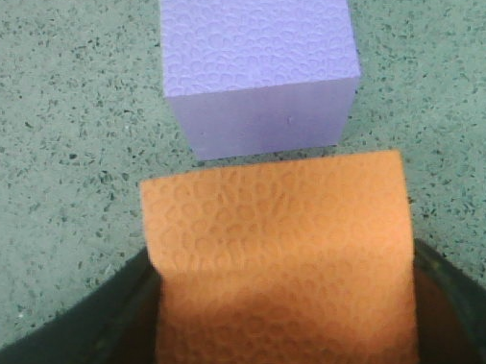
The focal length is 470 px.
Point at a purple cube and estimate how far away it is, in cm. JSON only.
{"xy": [262, 70], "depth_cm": 14.7}
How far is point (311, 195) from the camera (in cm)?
10.4
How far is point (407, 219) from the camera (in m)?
0.10
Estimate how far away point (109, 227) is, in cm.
19.2
